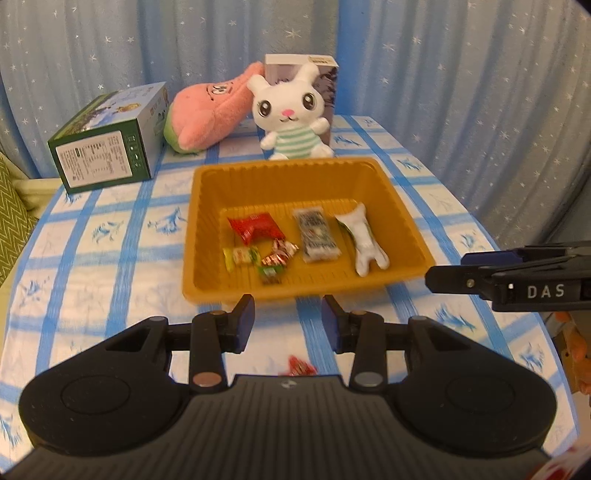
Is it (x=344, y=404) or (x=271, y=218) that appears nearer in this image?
(x=344, y=404)

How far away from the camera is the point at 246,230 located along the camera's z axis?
34.6cm

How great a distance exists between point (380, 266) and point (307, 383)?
28.7cm

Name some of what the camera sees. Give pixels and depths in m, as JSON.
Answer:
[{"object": "red packet", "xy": [255, 227], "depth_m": 0.349}, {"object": "red candy", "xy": [301, 367], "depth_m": 0.260}, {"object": "pink plush", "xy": [207, 110], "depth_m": 0.466}, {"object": "orange tray", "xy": [207, 229], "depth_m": 0.333}, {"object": "green box", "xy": [107, 140], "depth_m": 0.384}, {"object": "white packet", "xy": [364, 240], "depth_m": 0.353}]

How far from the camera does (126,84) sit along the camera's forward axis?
615mm

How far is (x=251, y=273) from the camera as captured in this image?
0.34 metres

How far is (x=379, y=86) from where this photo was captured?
2.184 ft

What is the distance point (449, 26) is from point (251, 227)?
2.413ft

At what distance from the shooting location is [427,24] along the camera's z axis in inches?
19.13

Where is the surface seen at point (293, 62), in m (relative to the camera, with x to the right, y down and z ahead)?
(0.008, -0.313, 0.434)

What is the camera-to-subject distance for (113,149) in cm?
39.9

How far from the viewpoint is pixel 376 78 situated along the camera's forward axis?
652mm

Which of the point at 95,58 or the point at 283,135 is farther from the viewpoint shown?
the point at 95,58

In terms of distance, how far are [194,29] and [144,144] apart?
1.300 ft

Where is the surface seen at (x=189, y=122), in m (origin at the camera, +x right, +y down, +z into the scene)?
(-0.183, -0.206, 0.456)

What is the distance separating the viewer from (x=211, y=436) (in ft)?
0.14

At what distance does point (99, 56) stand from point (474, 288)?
3.154ft

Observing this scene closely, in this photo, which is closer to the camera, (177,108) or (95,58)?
(177,108)
